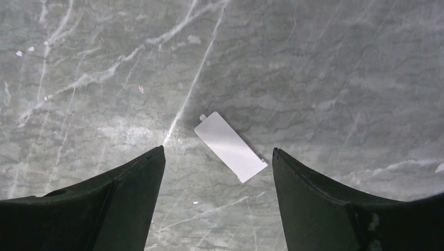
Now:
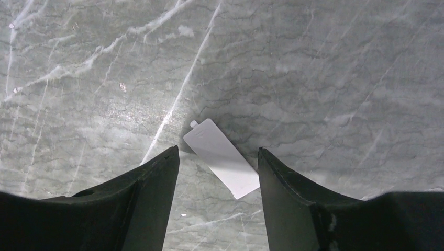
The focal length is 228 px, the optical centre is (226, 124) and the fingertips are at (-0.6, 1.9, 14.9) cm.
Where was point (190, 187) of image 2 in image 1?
[201, 175]
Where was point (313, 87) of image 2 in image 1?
[301, 80]
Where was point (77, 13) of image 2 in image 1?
[103, 30]
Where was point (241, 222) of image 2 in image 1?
[247, 205]
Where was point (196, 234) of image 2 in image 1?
[207, 220]
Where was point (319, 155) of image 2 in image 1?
[310, 138]
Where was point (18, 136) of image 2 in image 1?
[45, 139]
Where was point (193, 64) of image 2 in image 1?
[200, 66]
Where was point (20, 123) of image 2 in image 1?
[48, 127]
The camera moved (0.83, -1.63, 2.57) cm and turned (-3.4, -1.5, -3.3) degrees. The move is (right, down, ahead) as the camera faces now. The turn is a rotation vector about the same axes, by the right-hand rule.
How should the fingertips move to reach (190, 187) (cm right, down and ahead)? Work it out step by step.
Match in image 1: (201, 175)
Lens distortion: small
With the camera's turn undone = (201, 175) rotated by (3.4, 1.5, 3.3) degrees = (205, 160)
Parallax in y = 160 - 187 = -27 px
Pixels from centre = 160 - 124 = 36 px
Depth = (focal length * move down - pixels from centre * move ahead) / parallax = (228 * (-1.63) - 36 * 2.57) / (-27) = (-371.64 - 92.52) / (-27) = -464.16 / (-27) = 17.2 cm
Right of the camera = (x - centre x) * depth / focal length = (190 - 226) * 17.2 / 228 = -2.7 cm
Down from the camera = (y - centre y) * depth / focal length = (187 - 124) * 17.2 / 228 = 4.8 cm
Offset = (right, down, depth) - fingertips = (-2.7, 4.8, 17.2) - (-0.6, 1.9, 14.9) = (-2.1, 2.9, 2.3) cm
Is that point where the fingertips would close? no
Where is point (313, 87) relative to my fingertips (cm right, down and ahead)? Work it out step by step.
Match in image 1: (301, 80)
Lens distortion: small
With the camera's turn undone = (301, 80) rotated by (3.4, 1.5, 3.3) degrees = (312, 70)
Parallax in y = 70 - 87 = -17 px
Pixels from centre = 70 - 124 = -54 px
Depth = (focal length * move down - pixels from centre * move ahead) / parallax = (228 * (-1.63) - (-54) * 2.57) / (-17) = (-371.64 - (-138.78)) / (-17) = -232.86 / (-17) = 13.7 cm
Right of the camera = (x - centre x) * depth / focal length = (313 - 226) * 13.7 / 228 = 5.2 cm
Down from the camera = (y - centre y) * depth / focal length = (87 - 124) * 13.7 / 228 = -2.2 cm
Offset = (right, down, depth) - fingertips = (5.2, -2.2, 13.7) - (-0.6, 1.9, 14.9) = (5.8, -4.1, -1.2) cm
Is that point where the fingertips would close? no
